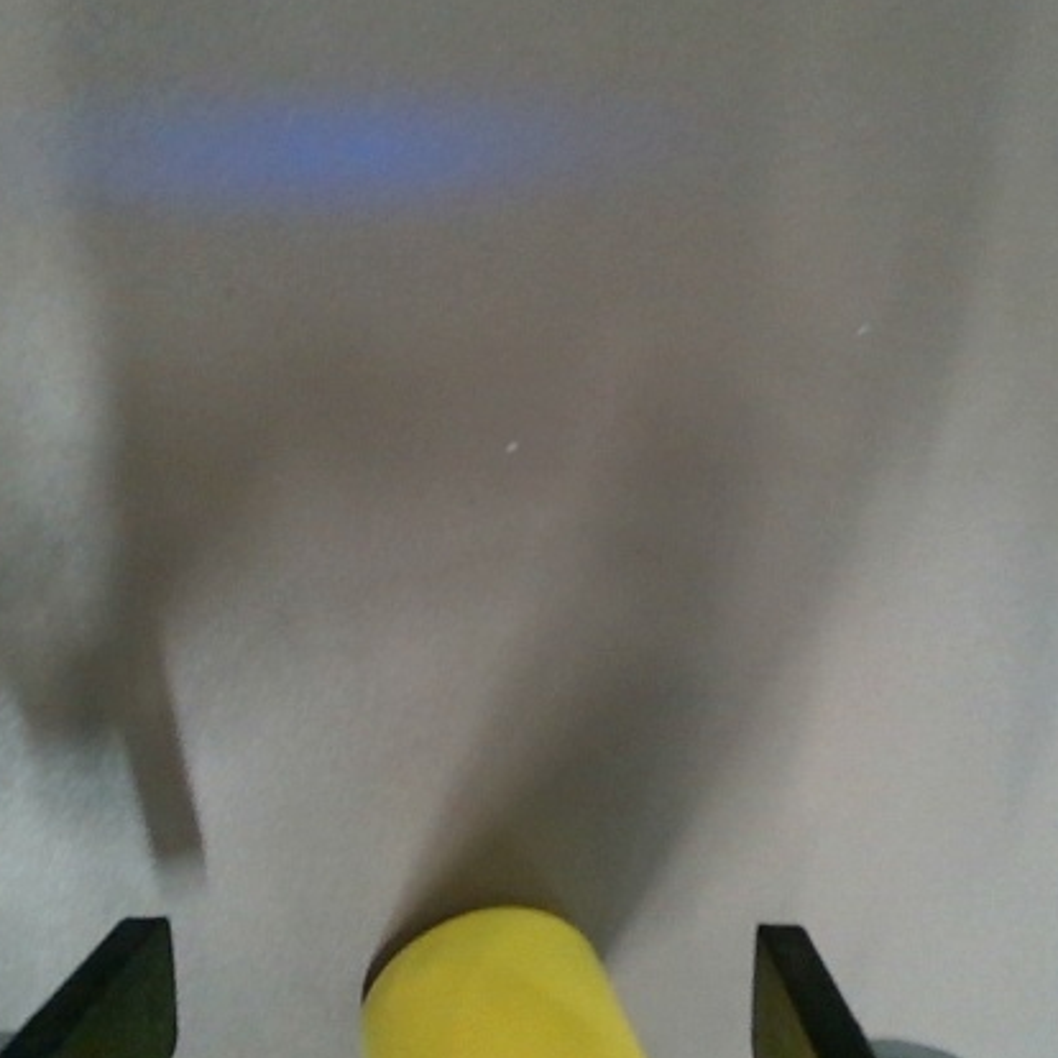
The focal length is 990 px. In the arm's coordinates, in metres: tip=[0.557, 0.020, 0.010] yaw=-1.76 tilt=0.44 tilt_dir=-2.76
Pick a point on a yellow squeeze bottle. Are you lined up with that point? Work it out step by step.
Yellow squeeze bottle: pixel (522, 1056)
Spot straight below the gripper: (455, 874)
Offset right in the image ≈ 0.005 m
Offset up in the image ≈ -0.008 m
Image right, in the arm's axes = (cos(yaw), sin(yaw)) = (cos(-1.76), sin(-1.76)) = (-0.188, -0.982)
Image up, in the arm's axes = (-sin(yaw), cos(yaw)) = (0.982, -0.188)
Move = offset right × image right + offset up × image up = 0.005 × (-0.188, -0.982) + (-0.008) × (0.982, -0.188) = (-0.009, -0.003) m
Target = tip + move = (0.557, 0.020) + (-0.009, -0.003) = (0.548, 0.017) m
Length of the move = √((-0.009)² + (-0.003)²) = 0.009 m
Lined up (within 0.02 m)? 0.009 < 0.02, so yes
